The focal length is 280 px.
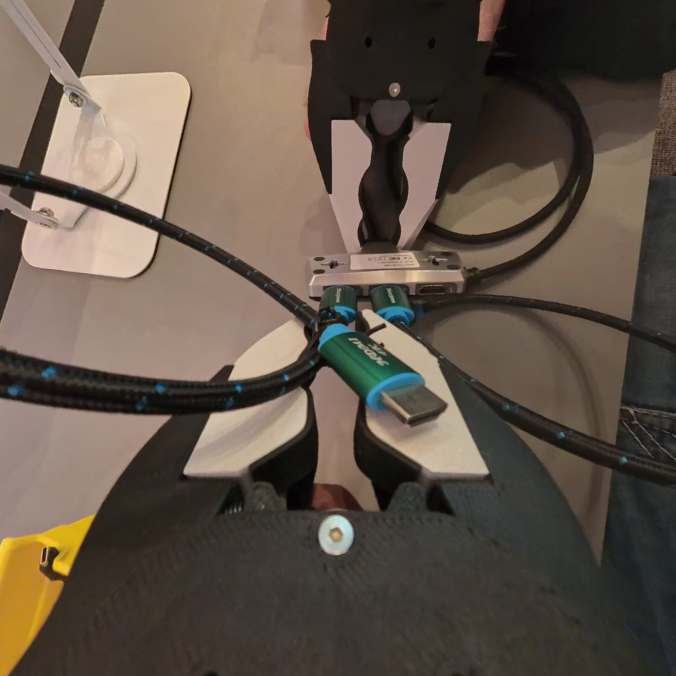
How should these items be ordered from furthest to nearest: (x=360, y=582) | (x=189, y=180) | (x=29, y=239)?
(x=29, y=239)
(x=189, y=180)
(x=360, y=582)

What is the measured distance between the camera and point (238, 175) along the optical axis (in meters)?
0.277

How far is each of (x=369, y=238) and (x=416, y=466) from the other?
0.207 metres

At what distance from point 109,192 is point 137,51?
0.176 m

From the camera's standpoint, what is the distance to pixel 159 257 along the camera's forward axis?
28.1 centimetres

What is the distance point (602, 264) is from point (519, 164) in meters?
0.101

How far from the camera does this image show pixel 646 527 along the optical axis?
0.194m

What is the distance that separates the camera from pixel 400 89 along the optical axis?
0.488ft

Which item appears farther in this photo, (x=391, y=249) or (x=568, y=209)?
(x=568, y=209)

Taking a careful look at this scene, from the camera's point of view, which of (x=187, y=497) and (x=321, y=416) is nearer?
(x=187, y=497)

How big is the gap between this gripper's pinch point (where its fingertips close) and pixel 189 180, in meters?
0.255

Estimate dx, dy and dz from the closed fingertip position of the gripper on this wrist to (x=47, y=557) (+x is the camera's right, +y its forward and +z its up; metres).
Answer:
(-0.150, 0.003, -0.123)

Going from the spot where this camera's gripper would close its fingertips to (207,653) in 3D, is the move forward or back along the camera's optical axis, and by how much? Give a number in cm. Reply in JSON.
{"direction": "back", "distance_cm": 10.5}

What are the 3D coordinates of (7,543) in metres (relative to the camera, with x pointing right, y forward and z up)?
(-0.179, 0.153, -0.111)

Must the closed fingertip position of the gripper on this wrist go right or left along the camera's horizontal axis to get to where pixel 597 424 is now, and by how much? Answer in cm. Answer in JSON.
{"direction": "right", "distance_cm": 18.1}

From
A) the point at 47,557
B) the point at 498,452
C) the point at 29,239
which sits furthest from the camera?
the point at 29,239

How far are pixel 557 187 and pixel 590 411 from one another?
0.562 ft

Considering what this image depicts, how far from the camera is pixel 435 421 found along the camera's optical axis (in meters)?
0.074

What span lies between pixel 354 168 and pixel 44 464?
0.386 meters

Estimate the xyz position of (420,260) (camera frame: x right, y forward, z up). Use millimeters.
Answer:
(50, 171, 47)

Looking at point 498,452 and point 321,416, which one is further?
point 321,416

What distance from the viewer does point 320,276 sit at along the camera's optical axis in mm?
164

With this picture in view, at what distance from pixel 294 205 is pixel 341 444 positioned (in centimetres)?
21.5

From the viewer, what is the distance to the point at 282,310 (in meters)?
0.252

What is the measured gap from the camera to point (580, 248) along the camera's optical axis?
8.42 inches

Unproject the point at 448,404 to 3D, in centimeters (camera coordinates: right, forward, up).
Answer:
(3.1, 7.9, -1.8)

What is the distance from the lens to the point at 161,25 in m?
0.318
